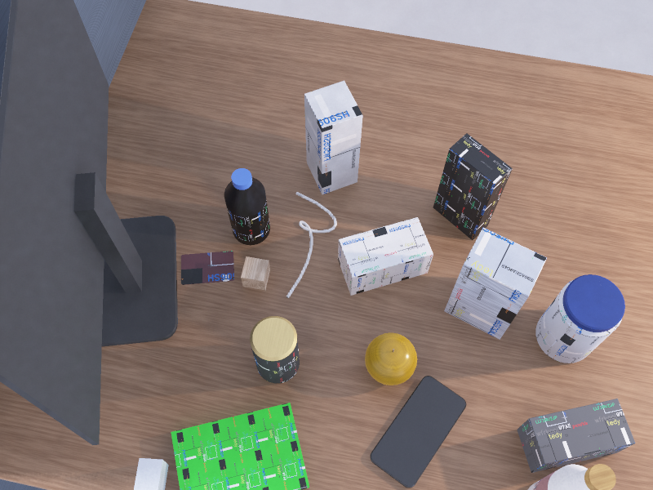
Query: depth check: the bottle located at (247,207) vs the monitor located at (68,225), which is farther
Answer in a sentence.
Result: Measured from the camera, the farther of the bottle located at (247,207) and the monitor located at (68,225) is the bottle.
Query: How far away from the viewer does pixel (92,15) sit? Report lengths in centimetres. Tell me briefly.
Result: The z-distance from the camera to pixel (92,15) is 123.2 cm.
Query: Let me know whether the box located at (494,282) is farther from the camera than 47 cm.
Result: Yep
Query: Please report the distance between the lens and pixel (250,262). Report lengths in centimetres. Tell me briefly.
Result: Pixel (250,262) sits 115.2 cm from the camera.
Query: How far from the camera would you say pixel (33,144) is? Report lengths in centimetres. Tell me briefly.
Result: The range from the camera to pixel (33,144) is 79.1 cm.
